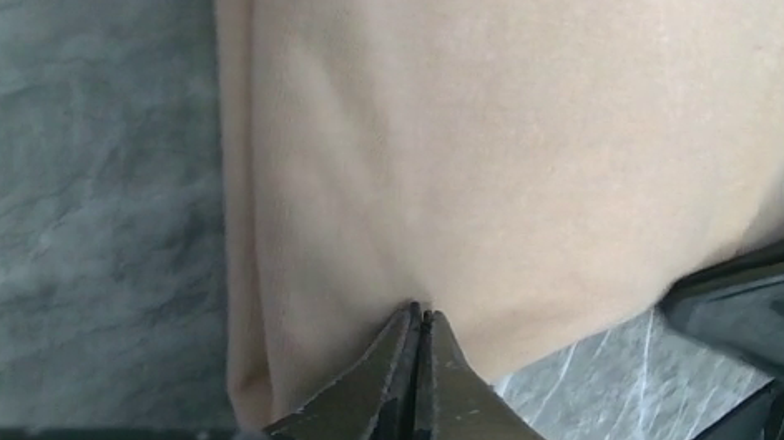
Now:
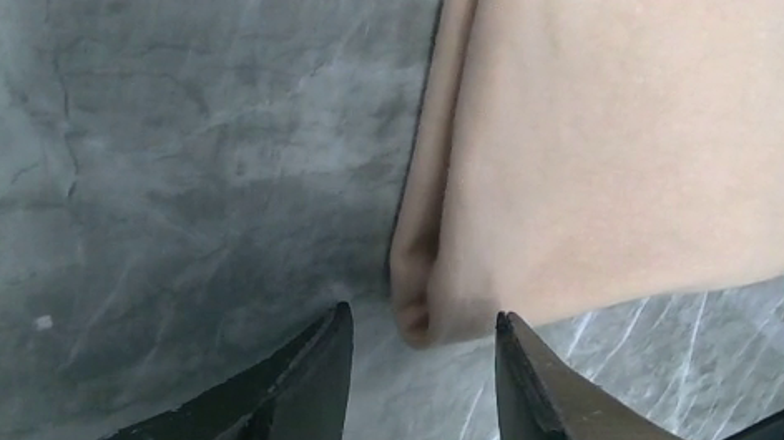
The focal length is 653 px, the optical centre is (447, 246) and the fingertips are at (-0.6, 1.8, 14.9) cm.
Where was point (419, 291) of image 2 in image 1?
[266, 418]
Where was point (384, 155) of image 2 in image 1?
[192, 284]
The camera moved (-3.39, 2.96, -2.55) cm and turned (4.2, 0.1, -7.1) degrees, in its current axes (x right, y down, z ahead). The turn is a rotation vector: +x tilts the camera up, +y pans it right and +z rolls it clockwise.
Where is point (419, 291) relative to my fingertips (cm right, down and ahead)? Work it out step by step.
Same point in image 1: (266, 418)
Lens distortion: small
Corrected for the turn = (266, 418) rotated by (-4.2, -0.1, 7.1) degrees = (238, 446)
Parallax in x = 238 - 419 = -181 px
Pixels from centre = 238 - 447 = -209 px
Depth = (focal length · move right - pixels from centre · move ahead) / parallax = (653 · (-3.39) - (-209) · (-2.55)) / (-181) = (-2213.67 - 532.95) / (-181) = -2746.62 / (-181) = 15.2 cm
Right of the camera = (x - centre x) · depth / focal length = (419 - 447) · 15.2 / 653 = -0.7 cm
Down from the camera = (y - centre y) · depth / focal length = (291 - 246) · 15.2 / 653 = 1.0 cm
Offset = (right, down, depth) - fingertips = (-0.7, 1.0, 15.2) - (-0.6, 1.8, 14.9) = (-0.1, -0.8, 0.3) cm
Between the fingers? maybe
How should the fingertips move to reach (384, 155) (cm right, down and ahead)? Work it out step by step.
Same point in image 1: (192, 284)
Lens distortion: small
Corrected for the turn = (192, 284) rotated by (-4.2, -0.1, 7.1) degrees = (184, 300)
Parallax in x = 184 - 384 = -200 px
Pixels from centre = 184 - 447 = -263 px
Depth = (focal length · move right - pixels from centre · move ahead) / parallax = (653 · (-3.39) - (-263) · (-2.55)) / (-200) = (-2213.67 - 670.65) / (-200) = -2884.32 / (-200) = 14.4 cm
Right of the camera = (x - centre x) · depth / focal length = (384 - 447) · 14.4 / 653 = -1.4 cm
Down from the camera = (y - centre y) · depth / focal length = (155 - 246) · 14.4 / 653 = -2.0 cm
Offset = (right, down, depth) - fingertips = (-1.4, -2.0, 14.4) - (-0.6, 1.8, 14.9) = (-0.8, -3.8, -0.5) cm
Between the fingers? no
